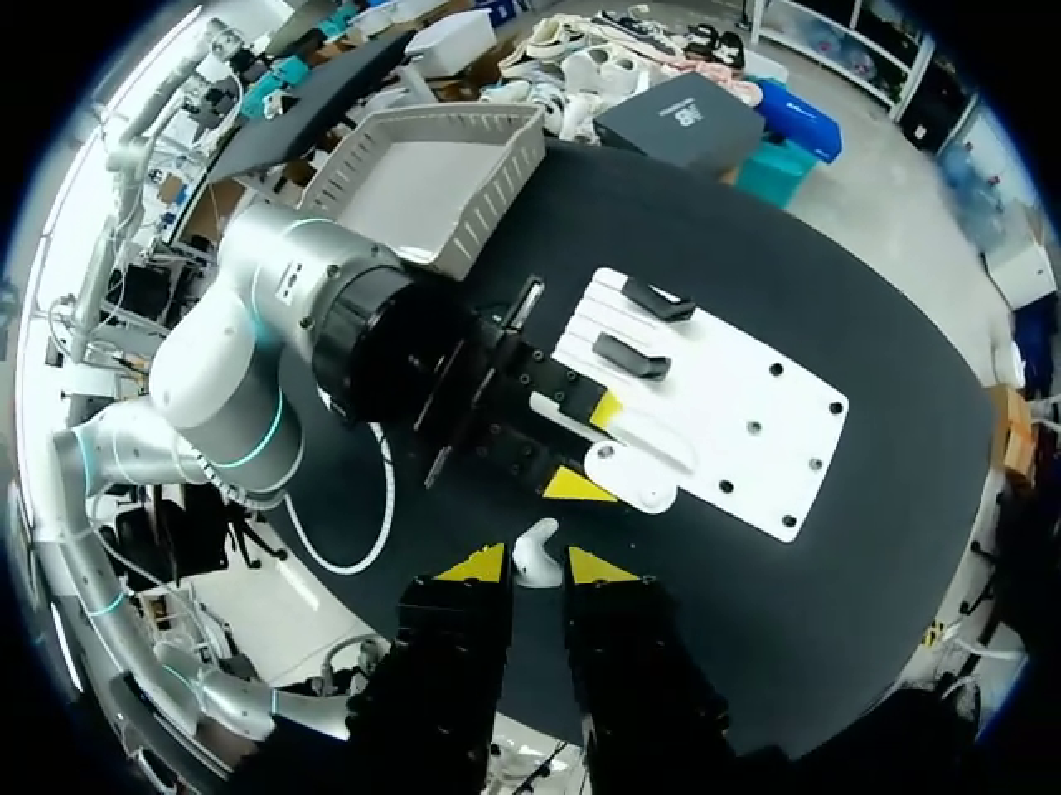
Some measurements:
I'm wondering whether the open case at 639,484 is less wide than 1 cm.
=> No
